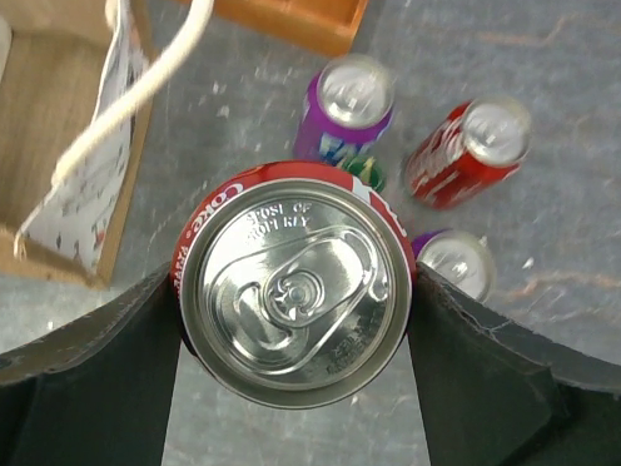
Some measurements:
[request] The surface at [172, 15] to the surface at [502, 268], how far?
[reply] 389 mm
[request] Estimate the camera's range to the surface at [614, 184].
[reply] 488 mm
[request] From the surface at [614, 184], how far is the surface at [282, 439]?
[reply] 401 mm
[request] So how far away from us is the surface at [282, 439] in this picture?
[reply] 392 mm
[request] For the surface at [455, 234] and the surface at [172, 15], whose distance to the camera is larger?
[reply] the surface at [172, 15]
